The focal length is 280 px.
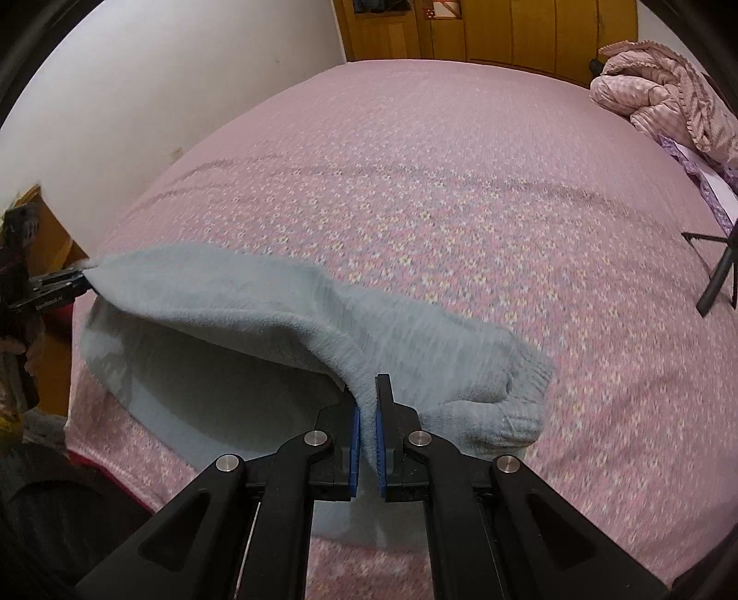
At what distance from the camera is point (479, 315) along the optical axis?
8.64 inches

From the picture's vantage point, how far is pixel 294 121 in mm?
558

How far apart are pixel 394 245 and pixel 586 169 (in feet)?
1.202

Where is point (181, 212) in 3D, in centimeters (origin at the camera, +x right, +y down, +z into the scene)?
(-34.6, -18.1, 41.4)

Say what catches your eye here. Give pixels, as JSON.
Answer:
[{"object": "pants", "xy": [286, 314]}, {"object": "ribbed cuff", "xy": [516, 406]}]

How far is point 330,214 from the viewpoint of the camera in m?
0.318

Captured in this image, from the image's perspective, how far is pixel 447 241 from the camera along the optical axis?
0.265 m

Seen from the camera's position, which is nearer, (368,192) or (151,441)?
(151,441)

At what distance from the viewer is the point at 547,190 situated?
0.290 m

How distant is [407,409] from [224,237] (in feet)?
1.124

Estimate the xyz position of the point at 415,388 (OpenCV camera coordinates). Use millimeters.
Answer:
(27, 47, 165)

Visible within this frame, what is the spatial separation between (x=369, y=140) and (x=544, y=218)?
1.009 feet

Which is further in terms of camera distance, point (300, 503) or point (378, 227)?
point (378, 227)

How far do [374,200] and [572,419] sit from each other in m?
0.301

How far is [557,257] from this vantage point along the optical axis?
23.5cm

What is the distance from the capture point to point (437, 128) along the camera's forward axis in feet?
1.367

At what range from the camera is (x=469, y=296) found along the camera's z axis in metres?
0.229

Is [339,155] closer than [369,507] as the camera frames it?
No
